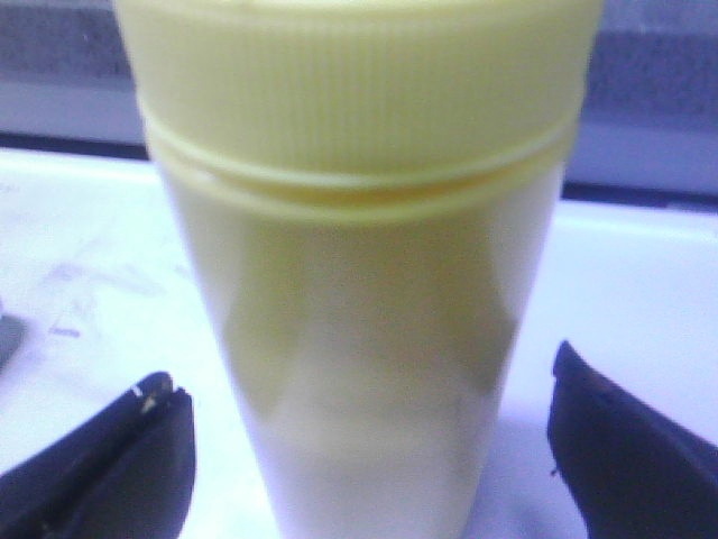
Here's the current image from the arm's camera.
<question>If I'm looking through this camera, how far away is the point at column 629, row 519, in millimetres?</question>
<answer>Estimated at 85 mm.</answer>
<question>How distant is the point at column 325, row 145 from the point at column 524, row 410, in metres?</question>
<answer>It's about 0.162 m.</answer>
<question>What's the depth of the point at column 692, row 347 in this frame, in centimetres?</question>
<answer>22.5 cm.</answer>
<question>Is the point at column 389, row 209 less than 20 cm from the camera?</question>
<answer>yes</answer>
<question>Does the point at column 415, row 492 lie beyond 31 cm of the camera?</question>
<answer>no</answer>
